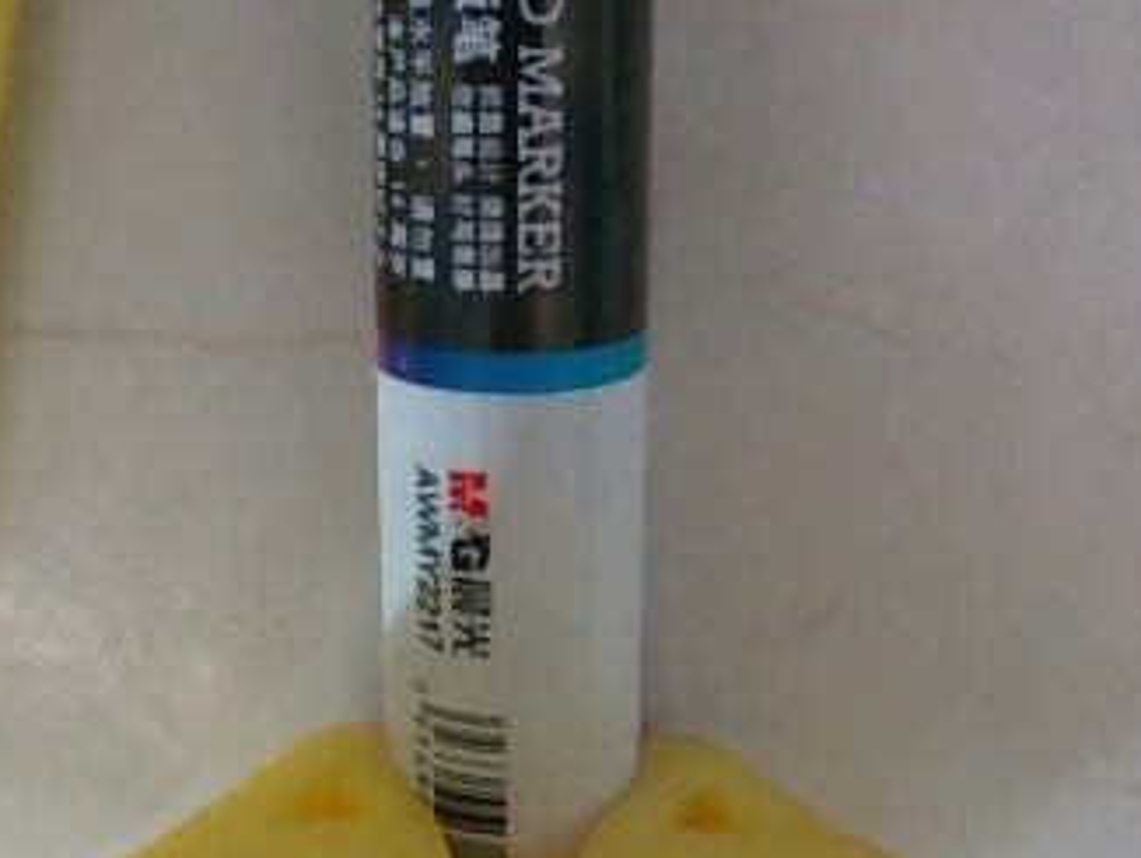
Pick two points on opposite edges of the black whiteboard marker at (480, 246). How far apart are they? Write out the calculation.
Real size ≈ 1.5 cm
Endpoints: (376, 246), (645, 246)
Apparent size = 645 − 376 = 269 px
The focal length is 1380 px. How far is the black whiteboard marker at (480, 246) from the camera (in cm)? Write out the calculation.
Depth = focal length × real size ÷ apparent size = 1380 × 1.5 ÷ 269 = 7.7 cm
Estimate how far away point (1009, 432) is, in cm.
8.8
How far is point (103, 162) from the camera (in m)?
0.09
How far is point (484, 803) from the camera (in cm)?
8.0
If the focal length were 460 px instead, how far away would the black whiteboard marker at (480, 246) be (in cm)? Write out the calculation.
Depth = focal length × real size ÷ apparent size = 460 × 1.5 ÷ 269 = 2.6 cm
